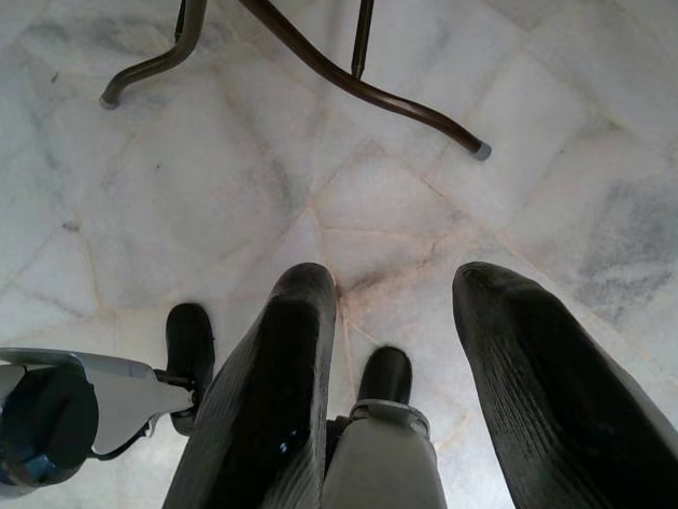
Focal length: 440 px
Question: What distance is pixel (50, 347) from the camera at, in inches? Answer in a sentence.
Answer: Pixel (50, 347) appears at a camera distance of 27.7 in.

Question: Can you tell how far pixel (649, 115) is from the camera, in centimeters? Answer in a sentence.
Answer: Relative to the camera, pixel (649, 115) sits at a depth of 66.0 cm.

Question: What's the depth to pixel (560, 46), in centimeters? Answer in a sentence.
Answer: Relative to the camera, pixel (560, 46) sits at a depth of 68.7 cm.

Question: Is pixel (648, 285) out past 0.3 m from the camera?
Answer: yes

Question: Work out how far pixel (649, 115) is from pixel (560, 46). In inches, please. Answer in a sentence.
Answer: The estimated distance from pixel (560, 46) to pixel (649, 115) is 6.8 in.

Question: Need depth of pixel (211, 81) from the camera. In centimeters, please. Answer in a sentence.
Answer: The estimated depth of pixel (211, 81) from the camera is 73.4 cm.

